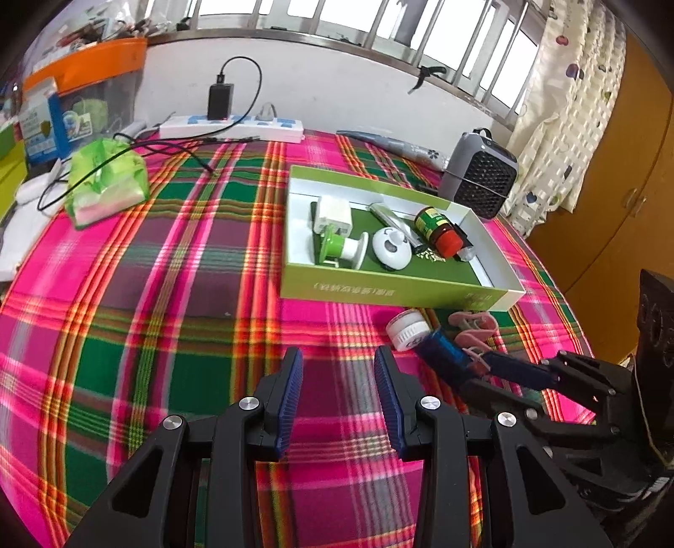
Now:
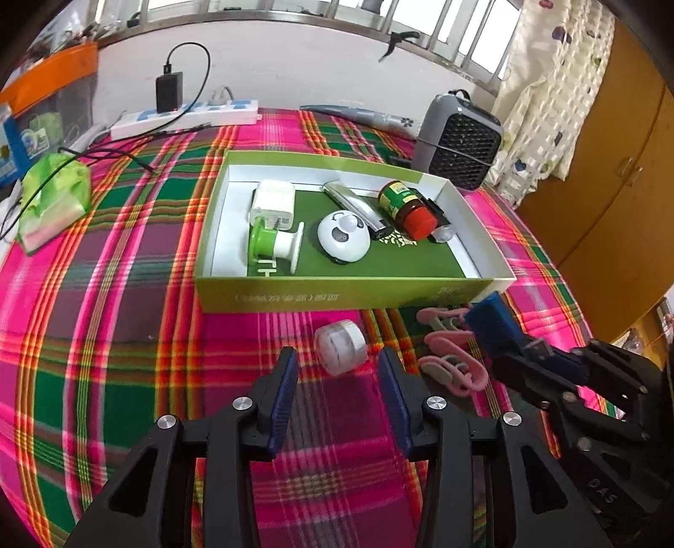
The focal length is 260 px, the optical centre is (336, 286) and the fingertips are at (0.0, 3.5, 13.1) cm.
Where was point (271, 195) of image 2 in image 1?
[332, 208]
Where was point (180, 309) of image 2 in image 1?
[257, 292]
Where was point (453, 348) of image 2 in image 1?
[476, 342]
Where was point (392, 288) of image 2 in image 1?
[434, 290]
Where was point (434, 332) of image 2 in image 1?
[462, 331]
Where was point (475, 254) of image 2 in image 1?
[492, 274]
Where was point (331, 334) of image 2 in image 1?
[403, 317]
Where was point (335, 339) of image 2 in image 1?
[406, 322]
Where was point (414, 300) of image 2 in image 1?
[447, 303]
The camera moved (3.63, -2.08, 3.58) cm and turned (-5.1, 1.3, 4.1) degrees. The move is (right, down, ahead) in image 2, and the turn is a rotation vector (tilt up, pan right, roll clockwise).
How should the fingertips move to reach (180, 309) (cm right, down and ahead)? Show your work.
Match in image 1: (257, 292)
Lens distortion: too large to triangulate
Estimated depth ≈ 14.0 cm
Right of the camera ≈ -9.6 cm
Down from the camera ≈ 1.4 cm
Offset = (right, down, depth) - fingertips = (-9.6, 1.4, 14.0) - (0.0, 3.5, 13.1) = (-9.6, -2.1, 0.9) cm
Would the fingertips close on that exact spot? no
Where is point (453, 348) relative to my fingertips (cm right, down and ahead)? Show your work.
Match in image 1: (476, 342)
Lens distortion: significant, but it mostly cancels in the depth
Corrected for the turn = (476, 342) rotated by (5.1, -1.3, -4.1) degrees = (469, 308)
Shift in y = 308 - 348 = -40 px
Pixels from centre = 308 - 286 = 22 px
Depth = (focal length · move down - pixels from centre · move ahead) / shift = (260 · (-2.08) - 22 · 3.58) / (-40) = (-540.8 - 78.76) / (-40) = -619.56 / (-40) = 15.5 cm
Right of the camera ≈ 7.7 cm
Down from the camera ≈ 4.0 cm
Offset = (right, down, depth) - fingertips = (7.7, 4.0, 15.5) - (0.0, 3.5, 13.1) = (7.7, 0.5, 2.4) cm
Would the fingertips close on that exact spot? no
